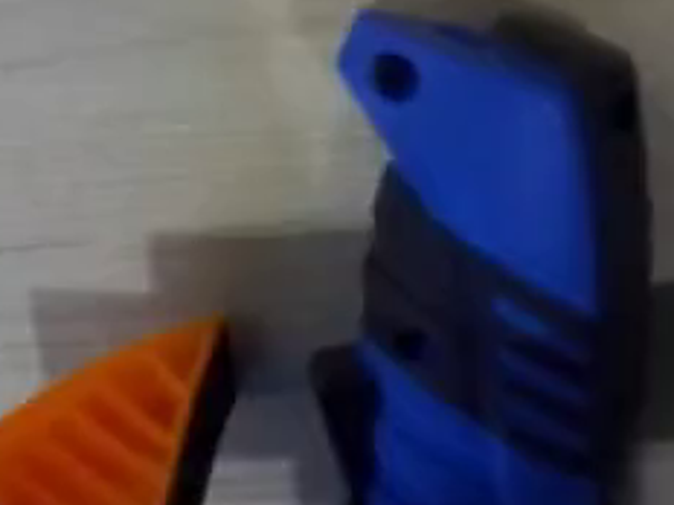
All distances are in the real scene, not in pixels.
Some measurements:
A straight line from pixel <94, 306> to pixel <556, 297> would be 9.0 cm long.
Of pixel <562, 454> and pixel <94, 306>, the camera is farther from pixel <94, 306>.
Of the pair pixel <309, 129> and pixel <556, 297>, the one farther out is pixel <309, 129>.
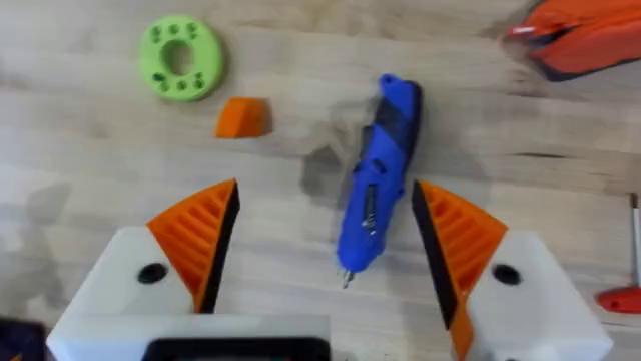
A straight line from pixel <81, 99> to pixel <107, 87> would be 3.5 cm long.
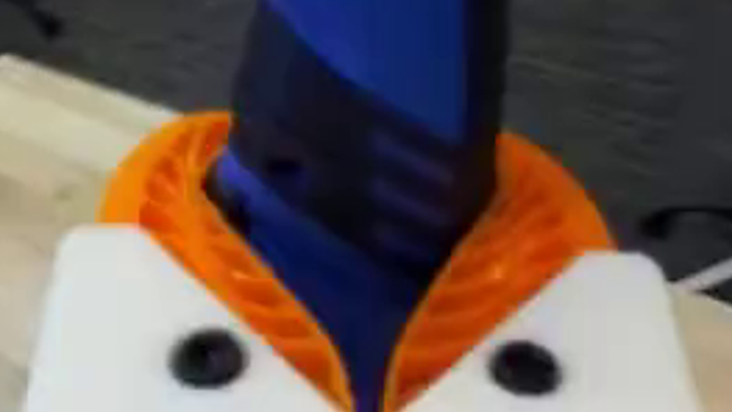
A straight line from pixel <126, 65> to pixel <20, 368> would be 193.1 cm long.
